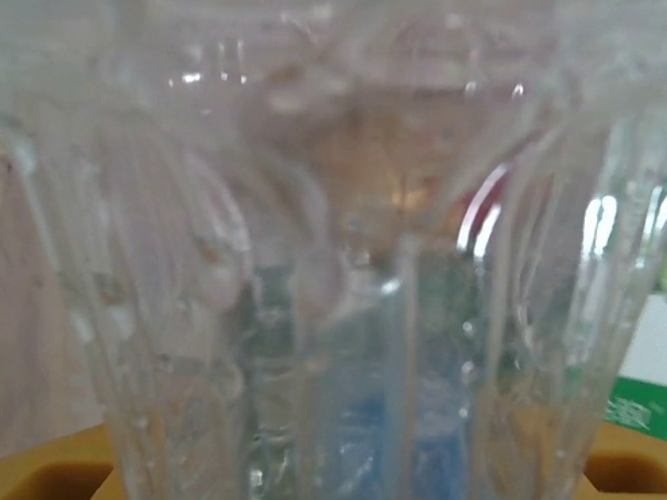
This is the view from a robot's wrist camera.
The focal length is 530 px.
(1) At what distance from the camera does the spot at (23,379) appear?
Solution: around 40.1 centimetres
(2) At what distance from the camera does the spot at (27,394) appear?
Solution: around 40.3 centimetres
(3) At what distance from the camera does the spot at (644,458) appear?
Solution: around 6.8 centimetres
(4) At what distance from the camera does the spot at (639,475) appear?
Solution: around 6.6 centimetres
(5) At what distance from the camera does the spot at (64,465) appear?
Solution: around 7.1 centimetres
